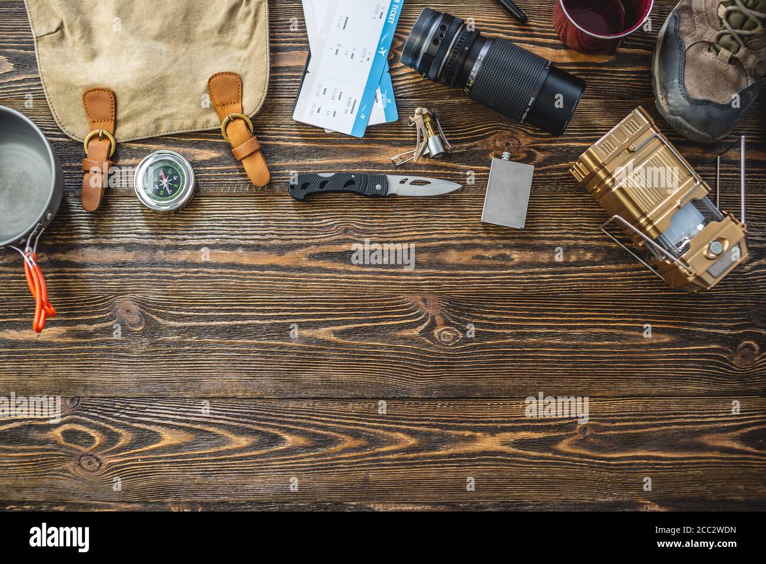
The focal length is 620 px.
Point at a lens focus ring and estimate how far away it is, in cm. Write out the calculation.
Location: (508, 78)
Edges: (495, 109), (519, 46)
Span in the image = √((519 - 495)² + (109 - 46)²) = 67 px
Real span ≈ 7.1 cm
Depth = focal length × real span / span in the image = 620 × 7.1 / 67 = 65.7 cm
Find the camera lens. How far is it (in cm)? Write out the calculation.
Location: (492, 72)
Edges: (410, 32), (574, 109)
Span in the image = √((574 - 410)² + (109 - 32)²) = 181 px
Real span ≈ 19.0 cm
Depth = focal length × real span / span in the image = 620 × 19.0 / 181 = 65.1 cm
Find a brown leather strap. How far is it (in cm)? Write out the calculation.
Location: (97, 145)
Edges: (92, 211), (102, 88)
Span in the image = √((102 - 92)² + (211 - 88)²) = 123 px
Real span ≈ 13.4 cm
Depth = focal length × real span / span in the image = 620 × 13.4 / 123 = 67.5 cm
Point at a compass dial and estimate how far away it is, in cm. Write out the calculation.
Location: (164, 181)
Edges: (158, 151), (169, 211)
Span in the image = √((169 - 158)² + (211 - 151)²) = 61 px
Real span ≈ 6.6 cm
Depth = focal length × real span / span in the image = 620 × 6.6 / 61 = 67.1 cm
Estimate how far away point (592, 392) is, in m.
0.681
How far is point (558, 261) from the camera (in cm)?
68.6
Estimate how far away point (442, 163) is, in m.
0.693
